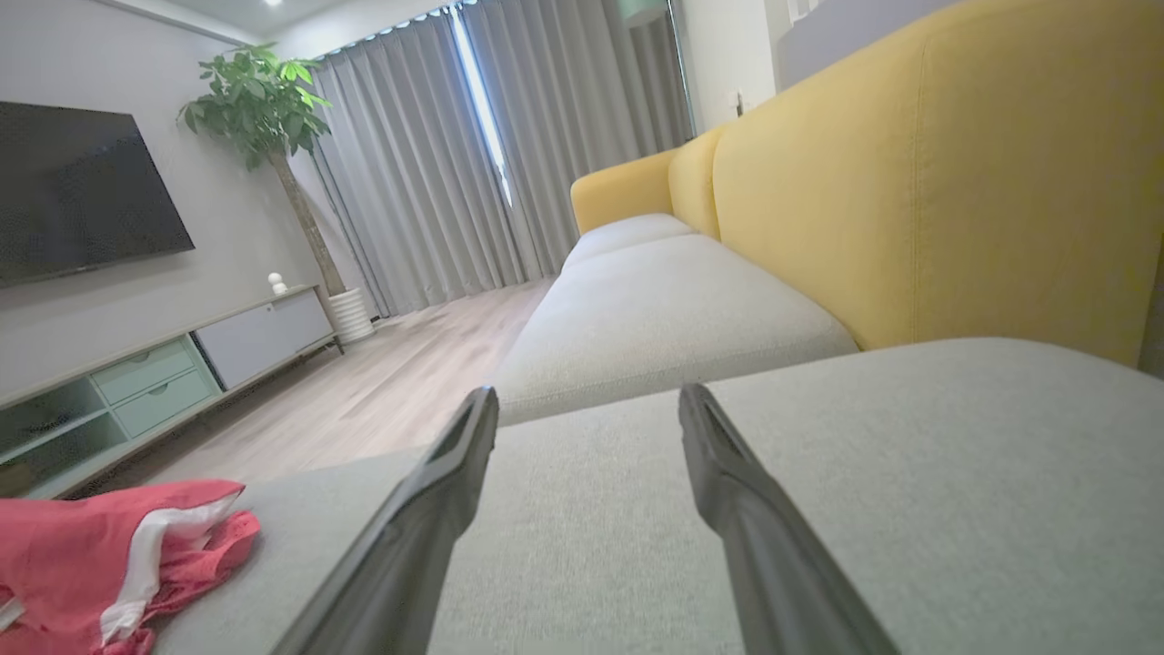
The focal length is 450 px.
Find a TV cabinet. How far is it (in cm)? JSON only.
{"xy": [155, 373], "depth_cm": 183.6}
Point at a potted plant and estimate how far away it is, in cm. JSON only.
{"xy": [265, 119], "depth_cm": 273.5}
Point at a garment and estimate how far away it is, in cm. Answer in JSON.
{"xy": [110, 556], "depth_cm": 31.5}
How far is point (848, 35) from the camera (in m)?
1.066
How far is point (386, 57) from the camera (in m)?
3.294
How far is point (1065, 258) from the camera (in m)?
0.476
